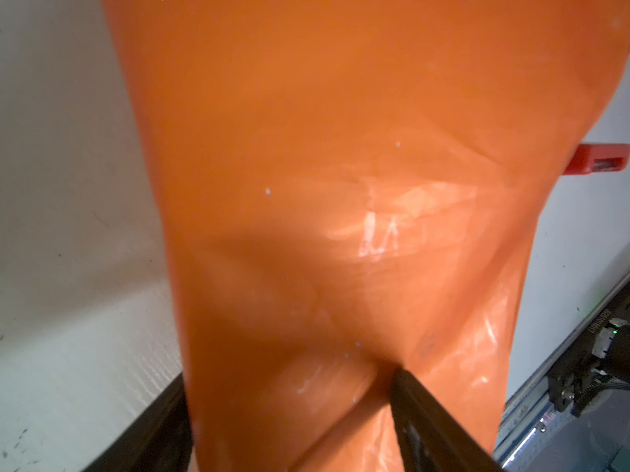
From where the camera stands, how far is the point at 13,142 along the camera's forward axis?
88mm

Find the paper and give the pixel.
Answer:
(327,122)

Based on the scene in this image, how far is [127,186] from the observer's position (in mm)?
107

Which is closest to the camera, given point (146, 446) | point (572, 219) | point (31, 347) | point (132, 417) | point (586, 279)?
point (146, 446)

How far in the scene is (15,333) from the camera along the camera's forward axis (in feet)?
0.328

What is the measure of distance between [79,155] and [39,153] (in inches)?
0.48

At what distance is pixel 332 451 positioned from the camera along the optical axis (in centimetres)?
9.1

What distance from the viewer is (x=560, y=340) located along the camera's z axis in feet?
1.092

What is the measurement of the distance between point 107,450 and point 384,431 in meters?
0.087

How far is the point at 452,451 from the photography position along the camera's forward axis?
0.063 m

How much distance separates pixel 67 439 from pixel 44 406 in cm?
2.1

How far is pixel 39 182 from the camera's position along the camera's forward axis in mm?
94

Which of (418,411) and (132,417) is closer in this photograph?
(418,411)

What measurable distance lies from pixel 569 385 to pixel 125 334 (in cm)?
46.9

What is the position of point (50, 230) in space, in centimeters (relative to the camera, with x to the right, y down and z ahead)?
(-10.7, -0.2, 9.8)

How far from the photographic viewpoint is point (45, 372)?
0.353 feet

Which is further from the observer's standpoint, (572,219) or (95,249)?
(572,219)

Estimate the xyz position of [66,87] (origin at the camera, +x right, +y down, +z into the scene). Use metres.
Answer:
(-0.094, -0.052, 0.092)
